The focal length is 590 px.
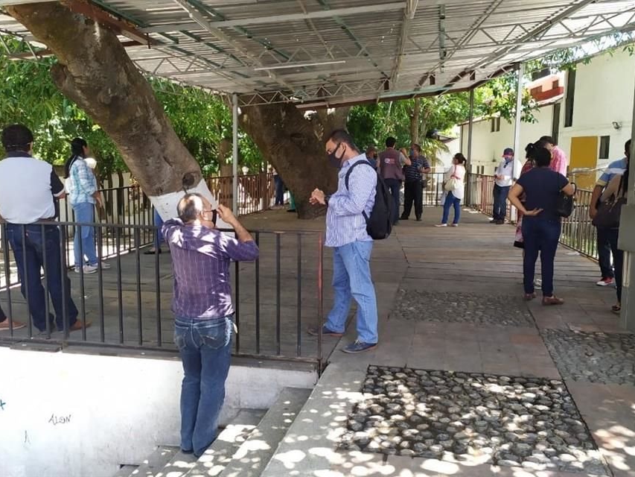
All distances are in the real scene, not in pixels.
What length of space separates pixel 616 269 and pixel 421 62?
5710 millimetres

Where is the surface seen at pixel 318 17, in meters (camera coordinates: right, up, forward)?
(0.01, 2.25, 6.02)

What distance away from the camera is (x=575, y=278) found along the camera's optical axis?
7688 millimetres

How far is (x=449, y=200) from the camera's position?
12820mm

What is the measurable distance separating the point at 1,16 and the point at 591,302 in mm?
7312

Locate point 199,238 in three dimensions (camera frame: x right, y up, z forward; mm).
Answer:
(-747, -2, 3727)

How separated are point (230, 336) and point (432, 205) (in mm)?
16191

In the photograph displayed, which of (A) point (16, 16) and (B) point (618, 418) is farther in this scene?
(A) point (16, 16)

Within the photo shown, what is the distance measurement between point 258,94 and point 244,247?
31.5 ft

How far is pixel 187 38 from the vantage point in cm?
765

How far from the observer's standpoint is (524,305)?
641cm

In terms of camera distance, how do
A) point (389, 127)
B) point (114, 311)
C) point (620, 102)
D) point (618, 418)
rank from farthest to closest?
point (389, 127) → point (620, 102) → point (114, 311) → point (618, 418)

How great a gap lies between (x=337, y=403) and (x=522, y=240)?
3.77 meters

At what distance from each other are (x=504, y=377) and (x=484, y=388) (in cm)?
29

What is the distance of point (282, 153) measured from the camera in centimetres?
1399

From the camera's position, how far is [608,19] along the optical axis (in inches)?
334

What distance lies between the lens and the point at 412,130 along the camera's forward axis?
22.6 meters

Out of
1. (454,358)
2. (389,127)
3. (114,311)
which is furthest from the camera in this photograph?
(389,127)

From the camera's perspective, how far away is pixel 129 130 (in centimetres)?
590

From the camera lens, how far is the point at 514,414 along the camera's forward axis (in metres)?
3.77

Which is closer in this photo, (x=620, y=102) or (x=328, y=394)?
(x=328, y=394)

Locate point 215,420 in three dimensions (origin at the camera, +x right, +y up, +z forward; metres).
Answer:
(-0.70, -1.25, 4.02)
